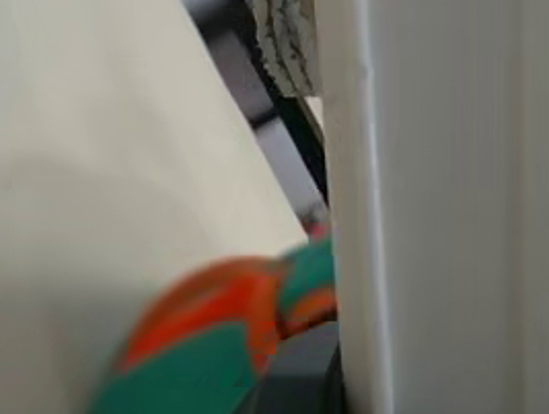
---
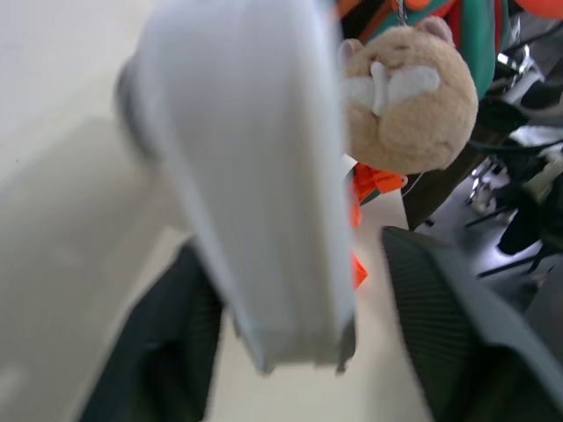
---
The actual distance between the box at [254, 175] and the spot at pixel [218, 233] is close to 1.3 centimeters.
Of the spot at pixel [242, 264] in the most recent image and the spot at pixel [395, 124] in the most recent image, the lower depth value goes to the spot at pixel [242, 264] in the most recent image.
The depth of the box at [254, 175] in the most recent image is 6.2 centimeters.
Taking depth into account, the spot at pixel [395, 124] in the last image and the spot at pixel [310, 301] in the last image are 12.2 centimeters apart.
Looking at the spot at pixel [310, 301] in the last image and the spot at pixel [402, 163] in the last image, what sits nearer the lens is the spot at pixel [310, 301] in the last image.
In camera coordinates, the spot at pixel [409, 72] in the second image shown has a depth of 16.0 centimeters.
